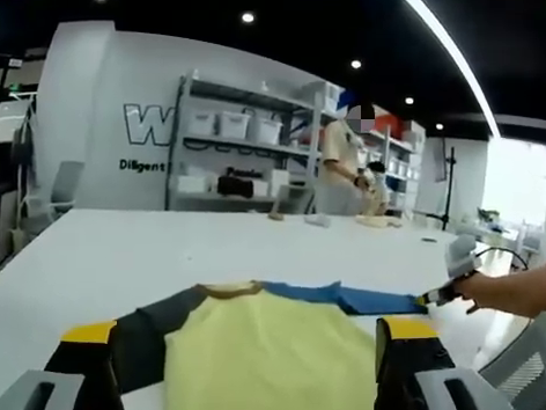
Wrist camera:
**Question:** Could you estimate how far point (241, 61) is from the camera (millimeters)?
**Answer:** about 2786 mm

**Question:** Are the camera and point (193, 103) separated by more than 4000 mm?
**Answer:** no

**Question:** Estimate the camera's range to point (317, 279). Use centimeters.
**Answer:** about 56.8 cm

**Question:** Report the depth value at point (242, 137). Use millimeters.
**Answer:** about 2320 mm

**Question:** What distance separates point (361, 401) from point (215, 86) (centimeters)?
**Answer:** about 252.8 cm

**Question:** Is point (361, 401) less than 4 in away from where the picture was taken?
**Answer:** no

